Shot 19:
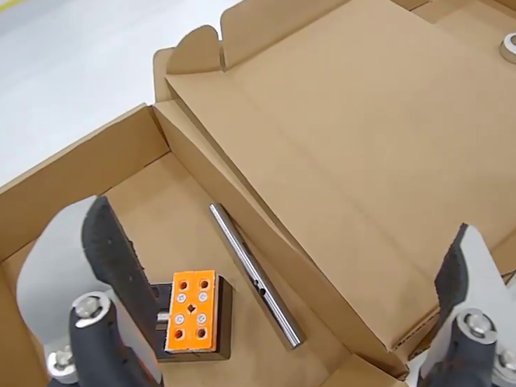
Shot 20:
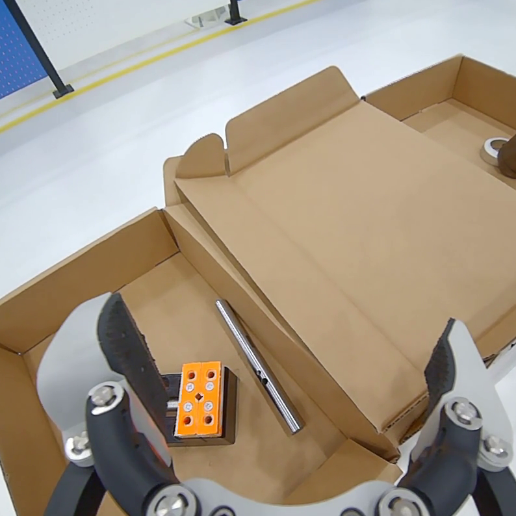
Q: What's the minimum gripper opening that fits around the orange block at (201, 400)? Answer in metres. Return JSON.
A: {"result_m": 0.035}
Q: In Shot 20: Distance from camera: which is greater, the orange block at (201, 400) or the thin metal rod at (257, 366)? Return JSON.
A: {"result": "thin metal rod"}
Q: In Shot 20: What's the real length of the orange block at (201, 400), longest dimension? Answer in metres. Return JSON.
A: {"result_m": 0.056}
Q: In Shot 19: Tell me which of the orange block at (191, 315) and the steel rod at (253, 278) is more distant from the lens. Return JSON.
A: {"result": "steel rod"}
